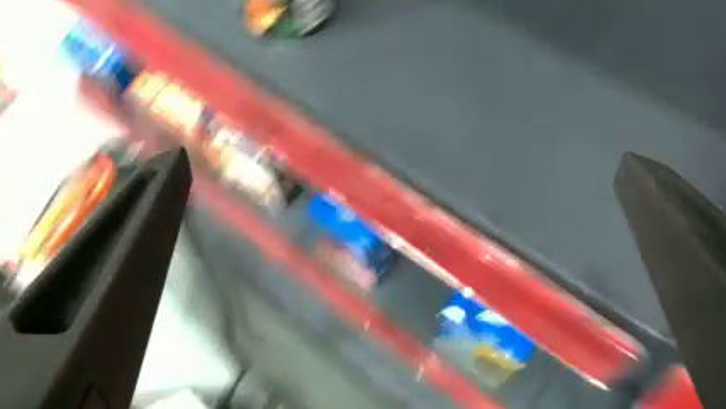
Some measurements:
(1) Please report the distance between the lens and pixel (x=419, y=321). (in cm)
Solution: 64.1 cm
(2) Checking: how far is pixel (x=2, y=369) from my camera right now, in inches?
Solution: 2.7 in
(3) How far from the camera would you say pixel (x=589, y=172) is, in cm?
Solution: 32.4 cm
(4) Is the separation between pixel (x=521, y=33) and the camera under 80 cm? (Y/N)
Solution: Y
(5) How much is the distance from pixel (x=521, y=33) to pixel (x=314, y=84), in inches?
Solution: 5.7 in
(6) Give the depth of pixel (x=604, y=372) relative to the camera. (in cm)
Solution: 30.5 cm
